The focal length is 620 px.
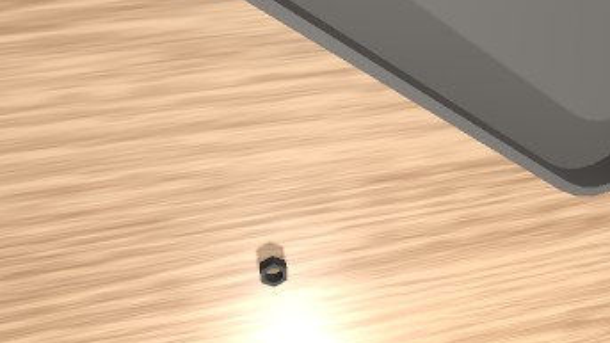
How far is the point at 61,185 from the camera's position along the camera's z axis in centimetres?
33.8

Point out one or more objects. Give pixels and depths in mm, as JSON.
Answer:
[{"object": "nut", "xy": [271, 265], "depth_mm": 374}, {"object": "tray", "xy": [523, 6], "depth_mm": 320}]

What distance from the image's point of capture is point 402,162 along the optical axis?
1.183 feet

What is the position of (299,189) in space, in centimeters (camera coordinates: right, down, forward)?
(-0.2, 1.1, 36.0)

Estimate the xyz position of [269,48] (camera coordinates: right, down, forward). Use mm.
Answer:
(-17, -60, 317)

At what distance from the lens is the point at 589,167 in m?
0.375

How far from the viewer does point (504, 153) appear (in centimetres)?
33.6

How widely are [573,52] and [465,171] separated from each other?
9.0cm

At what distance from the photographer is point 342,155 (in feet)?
1.157

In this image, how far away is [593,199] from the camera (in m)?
0.396

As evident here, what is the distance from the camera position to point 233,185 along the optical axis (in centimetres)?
35.3

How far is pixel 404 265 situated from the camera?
40.1cm
